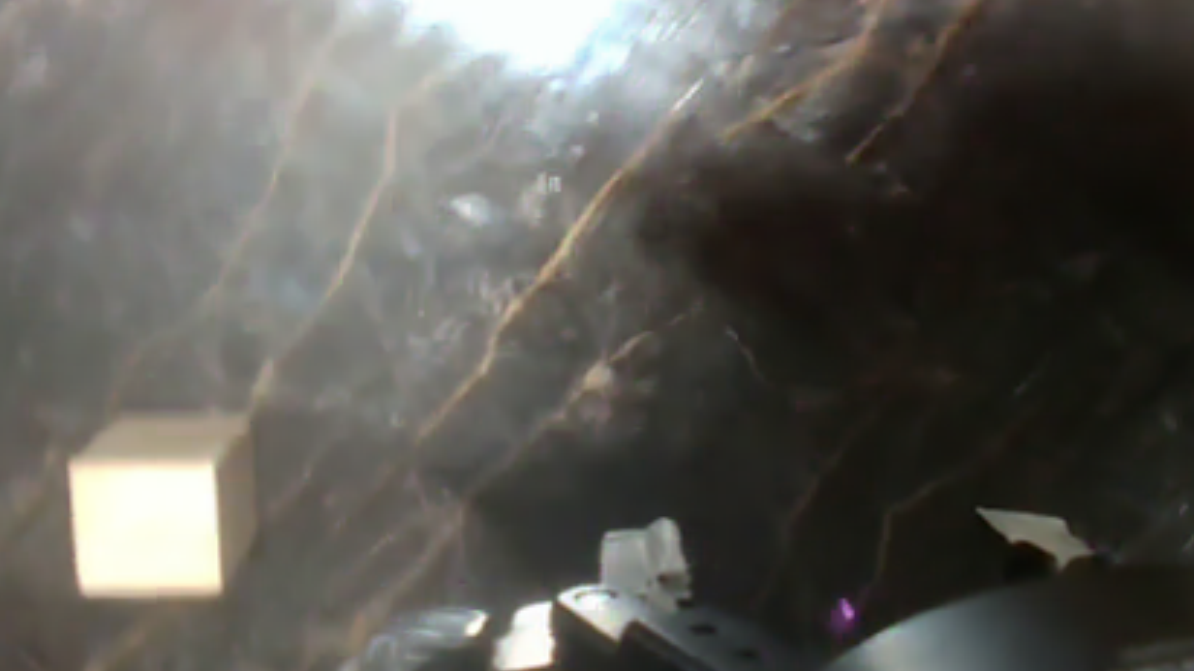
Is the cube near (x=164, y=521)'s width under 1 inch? No.
